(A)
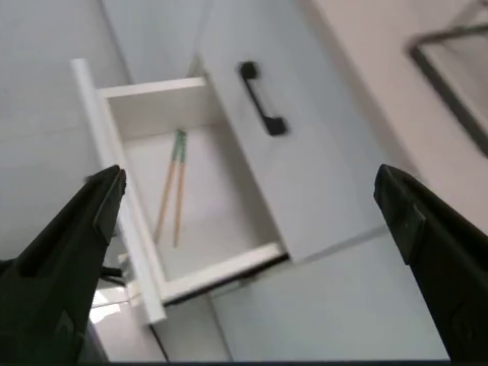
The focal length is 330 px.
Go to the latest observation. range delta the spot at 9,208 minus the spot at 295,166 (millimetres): 416
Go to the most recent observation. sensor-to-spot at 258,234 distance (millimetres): 633
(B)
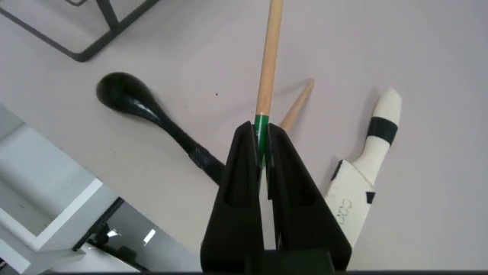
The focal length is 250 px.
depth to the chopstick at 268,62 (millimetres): 134
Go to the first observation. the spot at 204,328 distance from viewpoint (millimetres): 841
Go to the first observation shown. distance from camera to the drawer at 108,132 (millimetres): 433
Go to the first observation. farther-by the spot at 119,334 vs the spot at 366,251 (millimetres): 265
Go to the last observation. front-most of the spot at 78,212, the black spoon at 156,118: black spoon at 156,118
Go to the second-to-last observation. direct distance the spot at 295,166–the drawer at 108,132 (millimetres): 248
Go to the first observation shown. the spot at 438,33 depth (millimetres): 304
